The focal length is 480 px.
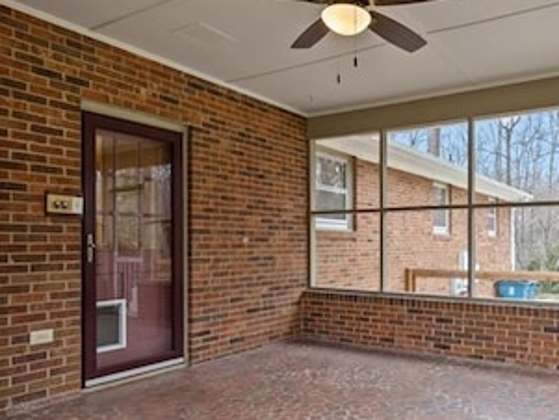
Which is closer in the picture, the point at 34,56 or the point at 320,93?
the point at 34,56

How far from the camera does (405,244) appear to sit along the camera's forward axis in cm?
574

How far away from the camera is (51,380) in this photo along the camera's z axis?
4.01 m

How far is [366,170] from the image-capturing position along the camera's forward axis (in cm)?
614

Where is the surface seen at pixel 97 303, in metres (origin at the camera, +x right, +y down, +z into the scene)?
(-1.41, 0.80, 4.40)

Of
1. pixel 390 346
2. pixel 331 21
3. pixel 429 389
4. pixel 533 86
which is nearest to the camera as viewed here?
pixel 331 21

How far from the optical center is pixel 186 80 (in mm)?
5094

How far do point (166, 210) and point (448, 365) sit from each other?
3103mm

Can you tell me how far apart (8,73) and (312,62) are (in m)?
2.24

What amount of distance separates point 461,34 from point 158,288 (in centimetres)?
352

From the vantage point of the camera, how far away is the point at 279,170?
5.96 metres

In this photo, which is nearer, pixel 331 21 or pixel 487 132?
pixel 331 21

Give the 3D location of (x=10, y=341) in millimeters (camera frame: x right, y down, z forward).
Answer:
(-1785, 938, 3845)

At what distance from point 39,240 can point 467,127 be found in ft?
13.1

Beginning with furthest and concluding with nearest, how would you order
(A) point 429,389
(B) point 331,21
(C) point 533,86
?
(C) point 533,86
(A) point 429,389
(B) point 331,21

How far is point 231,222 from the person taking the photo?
542 centimetres

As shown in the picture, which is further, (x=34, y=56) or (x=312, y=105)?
(x=312, y=105)

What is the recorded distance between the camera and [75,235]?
423 centimetres

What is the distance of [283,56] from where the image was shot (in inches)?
177

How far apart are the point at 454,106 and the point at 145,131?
9.99 feet

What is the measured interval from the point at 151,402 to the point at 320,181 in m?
3.45

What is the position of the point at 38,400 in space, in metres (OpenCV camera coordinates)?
(-1.67, 1.41, 3.92)

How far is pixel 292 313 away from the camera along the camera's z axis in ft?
19.7
